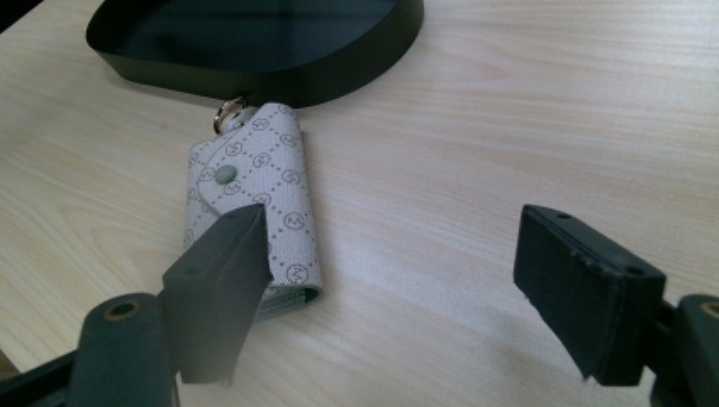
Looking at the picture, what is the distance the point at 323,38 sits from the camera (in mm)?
253

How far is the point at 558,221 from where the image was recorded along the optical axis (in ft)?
0.279

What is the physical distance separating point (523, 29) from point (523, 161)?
94 millimetres

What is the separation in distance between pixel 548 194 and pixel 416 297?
7.1cm

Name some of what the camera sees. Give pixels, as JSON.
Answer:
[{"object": "patterned key pouch", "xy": [258, 199]}]

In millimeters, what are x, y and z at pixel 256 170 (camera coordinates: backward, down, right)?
(-171, -15, -47)

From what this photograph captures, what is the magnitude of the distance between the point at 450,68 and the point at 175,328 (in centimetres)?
19.3

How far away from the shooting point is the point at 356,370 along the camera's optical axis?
138 mm

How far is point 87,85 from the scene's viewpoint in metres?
0.320

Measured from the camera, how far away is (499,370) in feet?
0.414

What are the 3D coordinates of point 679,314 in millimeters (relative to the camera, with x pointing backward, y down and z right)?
(-62, 19, 54)

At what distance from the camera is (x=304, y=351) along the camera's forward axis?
14.7 centimetres

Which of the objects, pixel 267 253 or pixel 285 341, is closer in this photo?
pixel 267 253

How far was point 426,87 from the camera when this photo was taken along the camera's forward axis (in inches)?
8.10

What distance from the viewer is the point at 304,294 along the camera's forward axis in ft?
0.509

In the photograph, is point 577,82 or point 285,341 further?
point 577,82

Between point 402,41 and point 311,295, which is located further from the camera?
point 402,41

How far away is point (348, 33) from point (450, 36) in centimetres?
6.9
